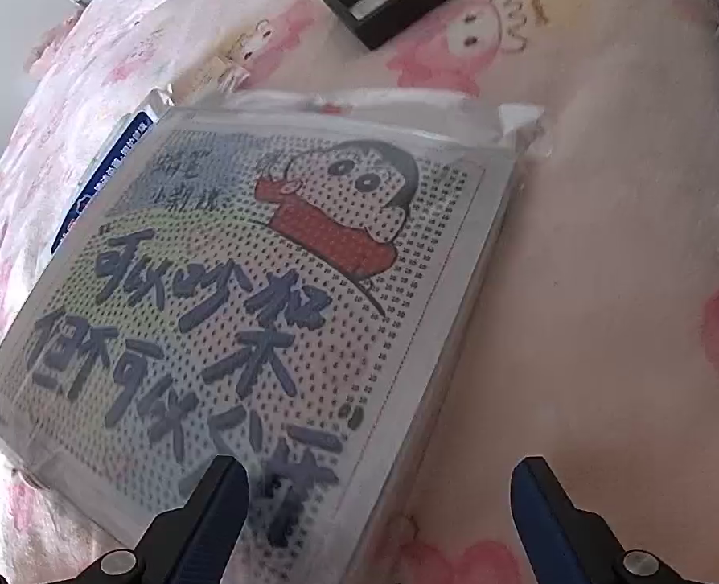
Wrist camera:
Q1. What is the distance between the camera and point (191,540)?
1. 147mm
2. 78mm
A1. 2.

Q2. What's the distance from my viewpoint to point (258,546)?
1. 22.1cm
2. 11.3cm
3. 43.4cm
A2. 2.

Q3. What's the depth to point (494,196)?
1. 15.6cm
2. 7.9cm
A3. 1.

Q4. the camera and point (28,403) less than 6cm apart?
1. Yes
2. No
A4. 2.

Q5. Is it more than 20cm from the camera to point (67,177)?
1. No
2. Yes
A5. 2.

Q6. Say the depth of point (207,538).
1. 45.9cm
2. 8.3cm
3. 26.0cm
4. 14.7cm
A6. 2.

